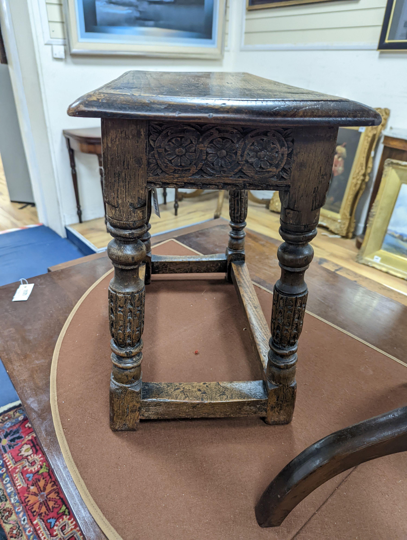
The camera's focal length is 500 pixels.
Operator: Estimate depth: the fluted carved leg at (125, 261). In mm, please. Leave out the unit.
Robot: 593
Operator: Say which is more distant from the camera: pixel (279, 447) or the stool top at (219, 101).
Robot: pixel (279, 447)
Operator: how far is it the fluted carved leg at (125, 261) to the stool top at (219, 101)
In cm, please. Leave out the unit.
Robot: 21.2
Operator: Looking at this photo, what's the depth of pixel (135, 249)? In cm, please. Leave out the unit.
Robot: 59.5
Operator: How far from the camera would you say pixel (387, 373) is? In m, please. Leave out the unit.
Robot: 0.820
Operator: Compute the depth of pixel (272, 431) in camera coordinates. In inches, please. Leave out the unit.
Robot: 27.7
